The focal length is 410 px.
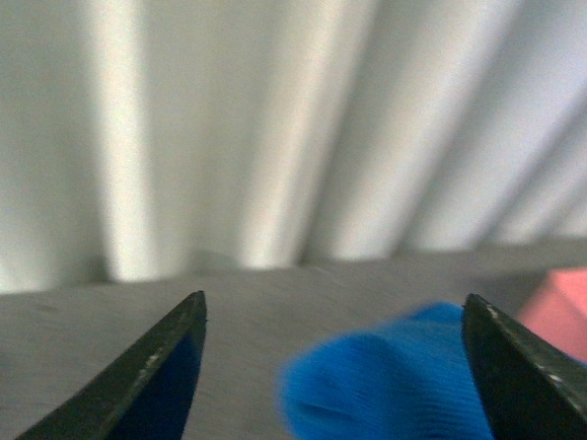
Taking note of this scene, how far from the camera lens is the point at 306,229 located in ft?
1.86

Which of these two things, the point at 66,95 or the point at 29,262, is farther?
the point at 29,262

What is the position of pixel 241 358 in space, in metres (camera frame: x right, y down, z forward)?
(-0.058, 0.156, 0.453)

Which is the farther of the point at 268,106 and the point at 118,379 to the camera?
the point at 268,106

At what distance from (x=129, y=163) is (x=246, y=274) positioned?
233 mm

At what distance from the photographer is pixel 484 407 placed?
91mm

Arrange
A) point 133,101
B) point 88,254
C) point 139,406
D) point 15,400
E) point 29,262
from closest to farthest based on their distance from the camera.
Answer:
point 139,406 → point 133,101 → point 15,400 → point 29,262 → point 88,254

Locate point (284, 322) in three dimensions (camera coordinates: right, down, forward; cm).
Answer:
(-1.1, 12.9, 50.5)

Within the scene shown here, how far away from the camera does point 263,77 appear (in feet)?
1.26

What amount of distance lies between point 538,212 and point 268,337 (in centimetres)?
51.2

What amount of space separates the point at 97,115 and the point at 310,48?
0.19 m

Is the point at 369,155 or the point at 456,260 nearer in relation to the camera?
the point at 369,155

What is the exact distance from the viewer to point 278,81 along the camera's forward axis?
38.2cm

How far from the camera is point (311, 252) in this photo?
2.002 ft

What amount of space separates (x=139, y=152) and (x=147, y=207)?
7.2cm

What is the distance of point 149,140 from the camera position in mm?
369

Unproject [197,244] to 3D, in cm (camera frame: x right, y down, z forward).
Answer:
(-12.9, 3.3, 54.2)

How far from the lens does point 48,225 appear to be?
433 mm

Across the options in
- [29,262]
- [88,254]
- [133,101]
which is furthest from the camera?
[88,254]

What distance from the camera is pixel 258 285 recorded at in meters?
0.54

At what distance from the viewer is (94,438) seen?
58 mm

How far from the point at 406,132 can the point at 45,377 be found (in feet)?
1.46

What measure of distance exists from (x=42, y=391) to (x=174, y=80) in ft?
1.03
